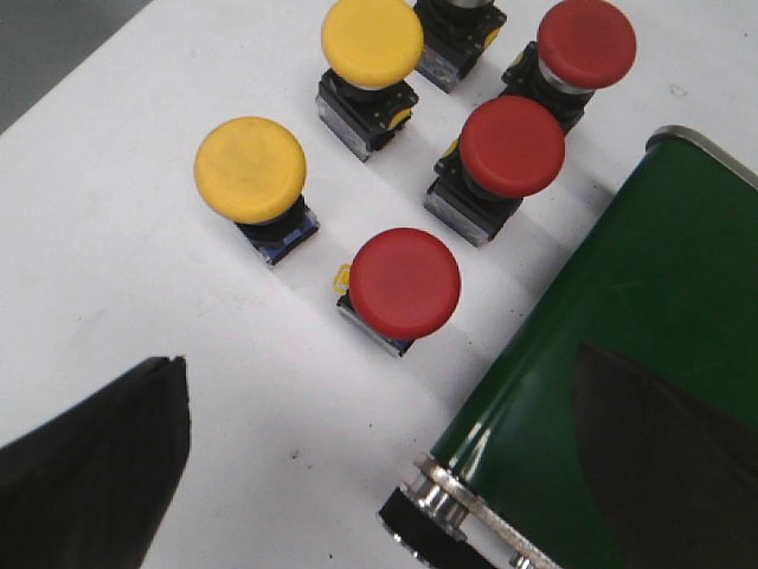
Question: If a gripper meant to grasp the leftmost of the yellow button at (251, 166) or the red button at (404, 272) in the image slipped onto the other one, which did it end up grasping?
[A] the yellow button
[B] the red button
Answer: B

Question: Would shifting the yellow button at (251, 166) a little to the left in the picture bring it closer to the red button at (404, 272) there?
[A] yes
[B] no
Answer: B

